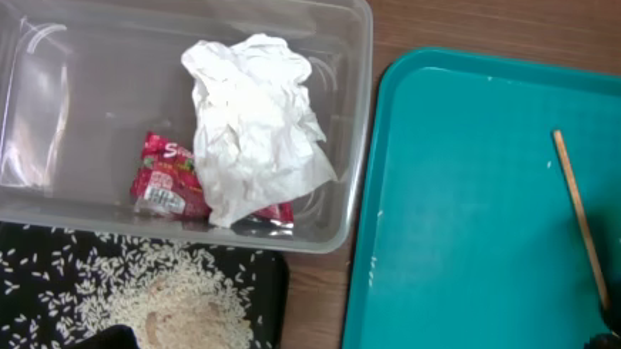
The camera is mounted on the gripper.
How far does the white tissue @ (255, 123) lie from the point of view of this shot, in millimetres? 383 millimetres.
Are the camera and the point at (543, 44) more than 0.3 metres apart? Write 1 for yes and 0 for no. 1
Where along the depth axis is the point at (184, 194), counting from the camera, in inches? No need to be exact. 15 inches.
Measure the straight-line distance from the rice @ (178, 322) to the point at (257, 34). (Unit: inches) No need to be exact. 10 inches.
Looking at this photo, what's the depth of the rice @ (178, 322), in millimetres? 412 millimetres.
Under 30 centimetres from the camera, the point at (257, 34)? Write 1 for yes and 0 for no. 0
